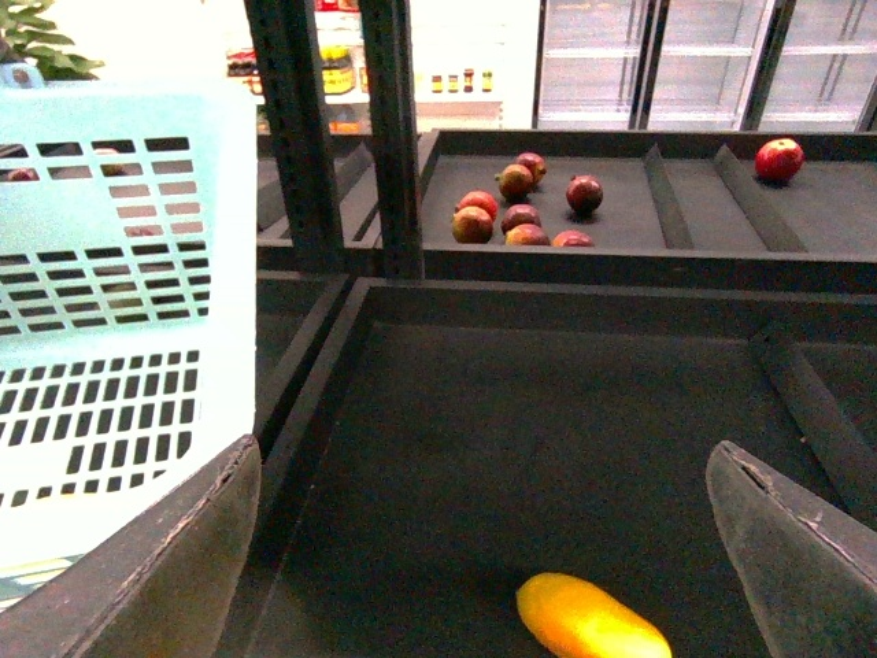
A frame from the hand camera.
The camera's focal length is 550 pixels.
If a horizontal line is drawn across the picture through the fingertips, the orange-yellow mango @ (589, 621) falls below it.
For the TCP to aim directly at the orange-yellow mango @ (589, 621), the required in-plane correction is 4 inches right and 13 inches down.
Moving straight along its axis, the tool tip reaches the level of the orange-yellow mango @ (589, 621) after 7 inches.
